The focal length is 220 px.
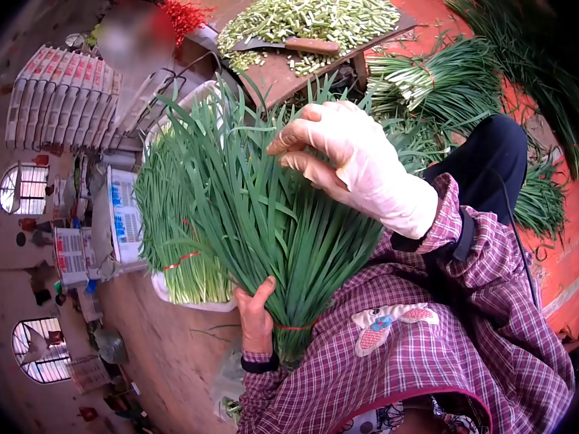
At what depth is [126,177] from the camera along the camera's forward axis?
1165mm

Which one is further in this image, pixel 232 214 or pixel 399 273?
pixel 399 273

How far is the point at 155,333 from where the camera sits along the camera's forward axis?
4.487 feet

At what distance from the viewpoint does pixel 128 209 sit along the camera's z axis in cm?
111.5

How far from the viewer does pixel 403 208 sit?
0.17 m

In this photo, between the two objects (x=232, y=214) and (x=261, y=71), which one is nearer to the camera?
(x=232, y=214)

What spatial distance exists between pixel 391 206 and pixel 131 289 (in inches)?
88.00

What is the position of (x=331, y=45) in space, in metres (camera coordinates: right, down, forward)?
(0.079, -0.322, 0.318)

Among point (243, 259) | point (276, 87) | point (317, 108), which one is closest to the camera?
point (317, 108)

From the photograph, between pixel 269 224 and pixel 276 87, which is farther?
pixel 276 87

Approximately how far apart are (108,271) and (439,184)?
146.5cm

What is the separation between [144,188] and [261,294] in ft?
1.94

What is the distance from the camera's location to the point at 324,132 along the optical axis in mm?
158

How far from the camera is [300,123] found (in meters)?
0.17

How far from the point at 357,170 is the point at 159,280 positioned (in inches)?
32.62

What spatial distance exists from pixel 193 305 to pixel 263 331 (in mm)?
340

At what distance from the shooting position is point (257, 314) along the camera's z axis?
12.43 inches

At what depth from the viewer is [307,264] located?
319mm

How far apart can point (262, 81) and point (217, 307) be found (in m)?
0.57

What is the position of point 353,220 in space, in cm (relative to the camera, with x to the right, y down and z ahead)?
(8.6, 0.5, 28.8)

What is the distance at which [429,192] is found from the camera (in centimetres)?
17.7

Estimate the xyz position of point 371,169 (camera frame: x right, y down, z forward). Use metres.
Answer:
(0.063, -0.037, 0.161)

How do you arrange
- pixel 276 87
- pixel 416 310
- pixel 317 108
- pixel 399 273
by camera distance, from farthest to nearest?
pixel 276 87 > pixel 399 273 > pixel 416 310 > pixel 317 108
